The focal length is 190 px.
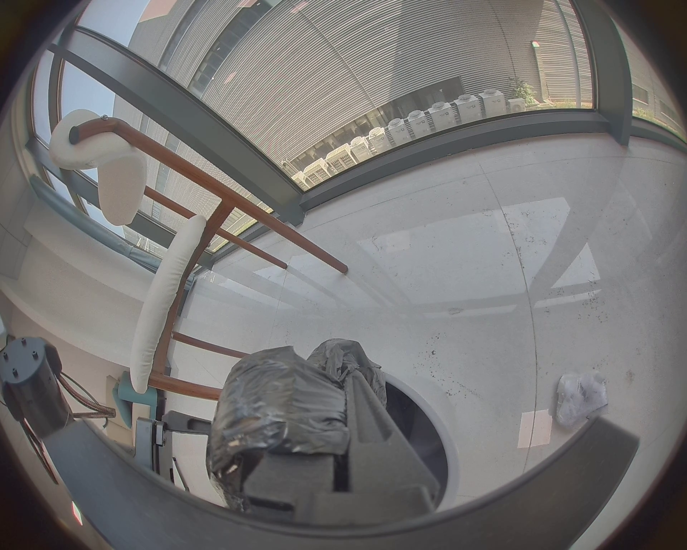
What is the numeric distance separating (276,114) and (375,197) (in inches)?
19.89

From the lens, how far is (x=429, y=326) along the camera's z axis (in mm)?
380

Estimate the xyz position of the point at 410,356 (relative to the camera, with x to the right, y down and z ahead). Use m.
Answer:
(0.153, 0.178, 0.375)

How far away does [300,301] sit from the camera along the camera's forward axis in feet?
2.173

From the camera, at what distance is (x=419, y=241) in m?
0.478

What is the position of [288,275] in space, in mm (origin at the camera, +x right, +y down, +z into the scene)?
(-226, 1, 774)

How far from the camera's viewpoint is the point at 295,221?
0.876 m

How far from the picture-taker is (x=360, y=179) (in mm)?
681

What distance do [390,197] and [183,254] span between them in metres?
0.609

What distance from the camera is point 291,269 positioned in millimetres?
779

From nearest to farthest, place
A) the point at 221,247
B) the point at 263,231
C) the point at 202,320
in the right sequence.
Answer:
the point at 263,231, the point at 202,320, the point at 221,247

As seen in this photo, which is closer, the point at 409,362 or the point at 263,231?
the point at 409,362

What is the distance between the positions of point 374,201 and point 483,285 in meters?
0.463

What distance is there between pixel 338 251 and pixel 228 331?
792 mm

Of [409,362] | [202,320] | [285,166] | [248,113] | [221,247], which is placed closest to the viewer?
[409,362]

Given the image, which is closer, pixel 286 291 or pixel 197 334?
pixel 286 291

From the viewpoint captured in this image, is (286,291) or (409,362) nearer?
(409,362)

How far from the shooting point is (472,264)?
37.0cm

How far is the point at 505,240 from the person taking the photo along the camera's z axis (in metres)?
0.338

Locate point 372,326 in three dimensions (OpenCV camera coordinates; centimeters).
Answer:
(8.0, 13.0, 46.1)

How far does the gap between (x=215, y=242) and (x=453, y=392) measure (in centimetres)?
184.1

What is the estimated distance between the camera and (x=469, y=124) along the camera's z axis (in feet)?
1.446

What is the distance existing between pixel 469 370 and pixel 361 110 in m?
0.808
